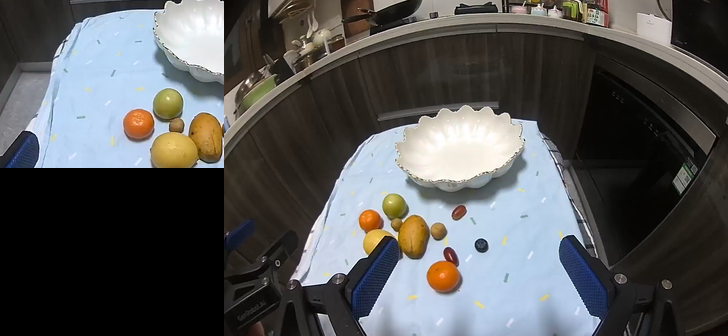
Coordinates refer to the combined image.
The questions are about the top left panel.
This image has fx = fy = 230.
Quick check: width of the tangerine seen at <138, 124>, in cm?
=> 4.6 cm
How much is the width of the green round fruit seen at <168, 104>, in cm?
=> 4.8 cm
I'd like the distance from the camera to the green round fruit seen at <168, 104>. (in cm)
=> 33.0 cm
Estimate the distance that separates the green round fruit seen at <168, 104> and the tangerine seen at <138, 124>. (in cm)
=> 5.5 cm
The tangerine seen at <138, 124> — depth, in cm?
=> 31.0 cm
